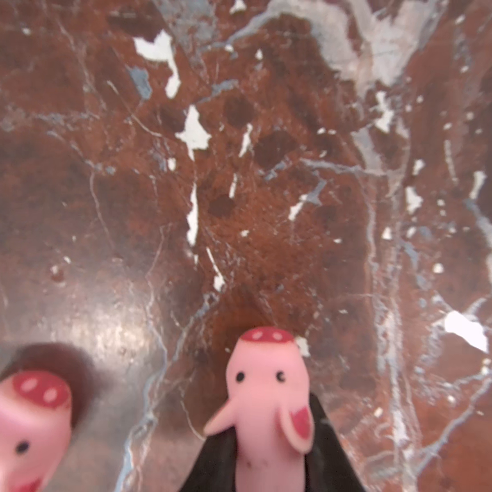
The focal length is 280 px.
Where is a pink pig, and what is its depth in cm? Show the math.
Position in the image: (265, 408)
Edge pixels: (219, 409), (309, 409)
Apparent span = 309 - 219 = 90 px
Actual span ≈ 2.6 cm
Depth = focal length * actual span / apparent span = 280 * 2.6 / 90 = 8.1 cm
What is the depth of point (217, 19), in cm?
8.5
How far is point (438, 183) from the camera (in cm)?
10.6
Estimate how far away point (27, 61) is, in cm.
7.9
